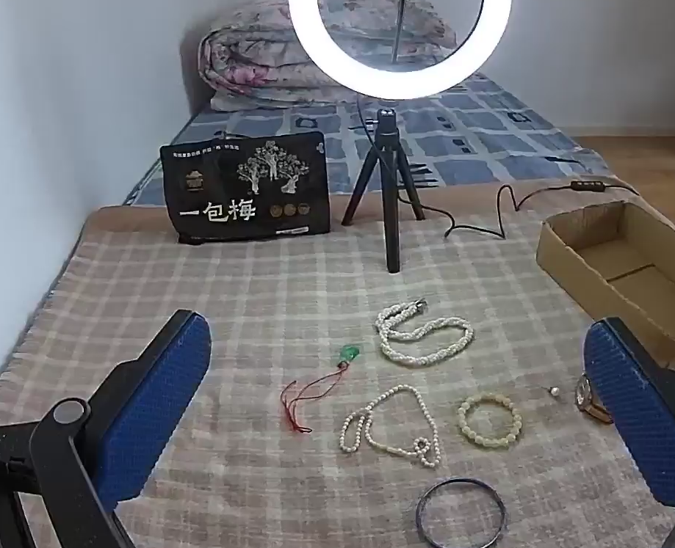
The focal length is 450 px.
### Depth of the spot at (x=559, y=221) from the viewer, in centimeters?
54.1

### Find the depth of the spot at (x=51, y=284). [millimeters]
569

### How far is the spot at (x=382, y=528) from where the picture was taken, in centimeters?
31.2

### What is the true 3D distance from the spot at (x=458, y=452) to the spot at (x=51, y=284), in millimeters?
569

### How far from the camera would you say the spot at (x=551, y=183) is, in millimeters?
742

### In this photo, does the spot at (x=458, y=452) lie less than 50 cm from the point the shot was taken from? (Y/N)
Y

